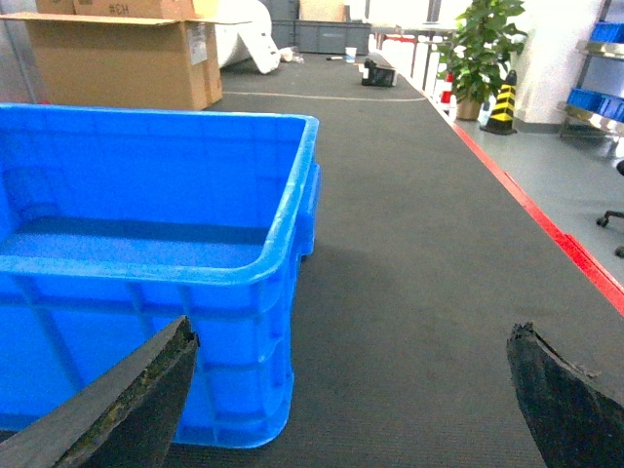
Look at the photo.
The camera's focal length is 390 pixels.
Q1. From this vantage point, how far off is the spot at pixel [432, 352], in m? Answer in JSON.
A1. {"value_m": 0.389}

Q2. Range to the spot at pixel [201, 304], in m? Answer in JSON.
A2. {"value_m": 0.222}

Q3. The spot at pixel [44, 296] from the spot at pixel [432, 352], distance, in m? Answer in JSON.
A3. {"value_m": 0.327}

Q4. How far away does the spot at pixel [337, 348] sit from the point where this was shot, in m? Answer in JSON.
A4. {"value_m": 0.388}

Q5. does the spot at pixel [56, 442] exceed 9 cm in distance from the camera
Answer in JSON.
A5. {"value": false}

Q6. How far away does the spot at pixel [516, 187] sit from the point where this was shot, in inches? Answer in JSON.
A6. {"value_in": 30.5}

